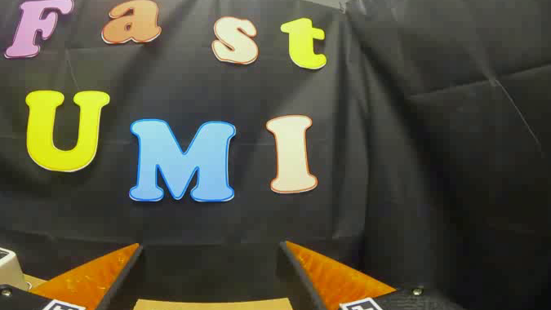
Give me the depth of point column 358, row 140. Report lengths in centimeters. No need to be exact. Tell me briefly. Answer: The depth is 95 cm.
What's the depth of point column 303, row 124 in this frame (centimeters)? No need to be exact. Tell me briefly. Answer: I'd say 90 cm.
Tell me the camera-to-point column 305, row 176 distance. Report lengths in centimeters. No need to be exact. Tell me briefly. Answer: The depth is 89 cm.
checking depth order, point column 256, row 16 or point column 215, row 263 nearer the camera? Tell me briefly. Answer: It's point column 215, row 263.
